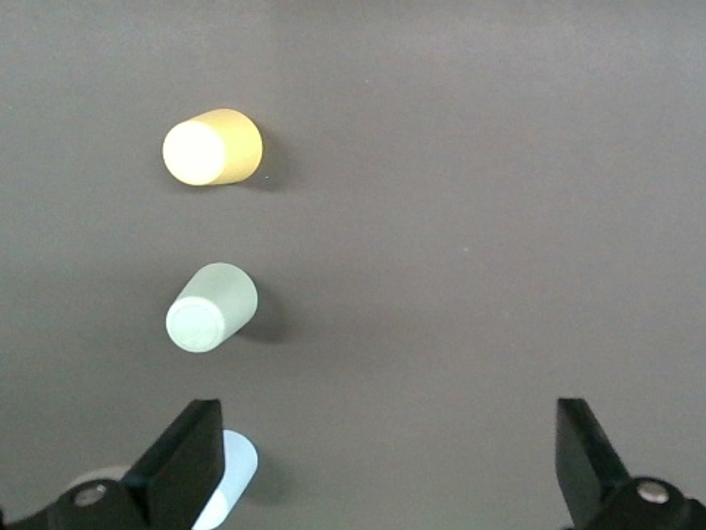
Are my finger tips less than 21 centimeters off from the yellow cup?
no
